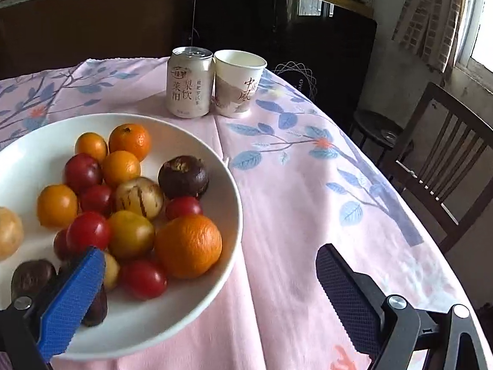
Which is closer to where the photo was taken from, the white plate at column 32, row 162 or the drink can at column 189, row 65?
the white plate
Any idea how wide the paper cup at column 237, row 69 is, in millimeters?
58 millimeters
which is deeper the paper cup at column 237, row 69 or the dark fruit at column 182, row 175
the paper cup
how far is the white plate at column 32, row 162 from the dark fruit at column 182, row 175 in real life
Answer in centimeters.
17.3 centimeters
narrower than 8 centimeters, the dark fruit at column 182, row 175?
yes
